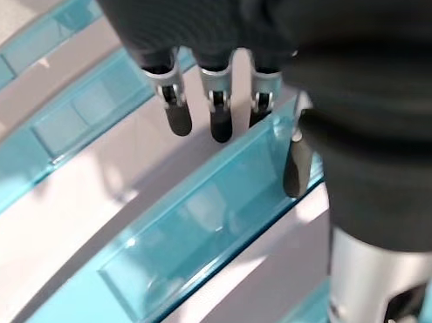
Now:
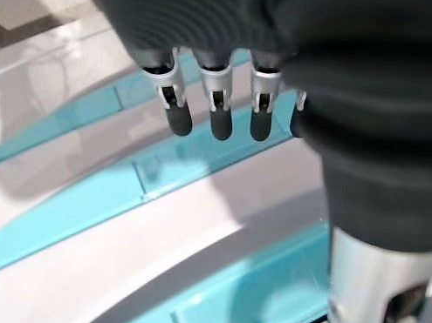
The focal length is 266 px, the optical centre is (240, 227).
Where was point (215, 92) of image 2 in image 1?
on the gripper
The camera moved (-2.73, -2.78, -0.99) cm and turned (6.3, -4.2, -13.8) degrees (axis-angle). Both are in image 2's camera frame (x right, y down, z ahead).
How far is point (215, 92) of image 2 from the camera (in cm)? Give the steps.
In image 1: it moves with the camera, so can't triangulate
Estimated depth ≈ 13.8 cm
